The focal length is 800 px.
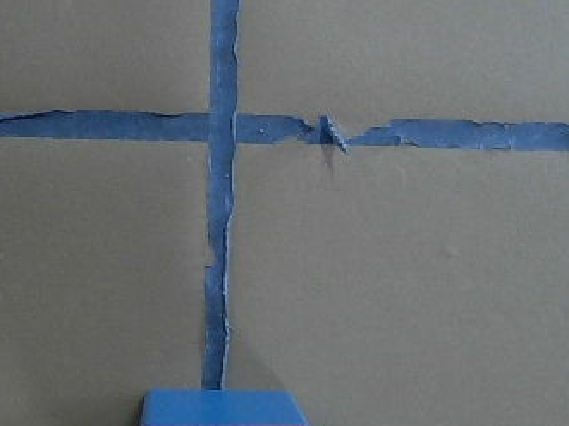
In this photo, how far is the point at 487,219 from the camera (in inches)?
11.28

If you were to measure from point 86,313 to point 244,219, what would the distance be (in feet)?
0.21

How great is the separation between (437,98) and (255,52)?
2.56 inches

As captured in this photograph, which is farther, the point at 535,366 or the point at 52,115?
the point at 535,366

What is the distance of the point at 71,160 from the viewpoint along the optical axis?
267 mm

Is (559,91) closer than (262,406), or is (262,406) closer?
(262,406)

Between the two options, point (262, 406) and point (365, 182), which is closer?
point (262, 406)

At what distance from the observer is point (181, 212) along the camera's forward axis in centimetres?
27.2

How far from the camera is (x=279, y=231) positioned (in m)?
0.28

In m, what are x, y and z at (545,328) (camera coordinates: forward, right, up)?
(0.290, 0.091, -0.041)

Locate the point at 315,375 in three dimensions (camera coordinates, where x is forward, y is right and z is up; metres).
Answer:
(0.279, 0.011, -0.056)

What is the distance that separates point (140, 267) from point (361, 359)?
0.08 metres

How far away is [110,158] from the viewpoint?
269mm

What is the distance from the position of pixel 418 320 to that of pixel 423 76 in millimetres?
85

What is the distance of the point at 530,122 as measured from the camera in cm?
28.8

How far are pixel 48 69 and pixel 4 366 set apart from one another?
10.3 cm

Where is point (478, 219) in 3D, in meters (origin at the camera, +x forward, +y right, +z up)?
(0.286, 0.067, -0.002)

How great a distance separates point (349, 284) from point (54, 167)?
109 millimetres

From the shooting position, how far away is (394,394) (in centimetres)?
28.3

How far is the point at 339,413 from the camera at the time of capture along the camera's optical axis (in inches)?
11.03

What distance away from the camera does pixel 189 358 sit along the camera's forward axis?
27.3 cm
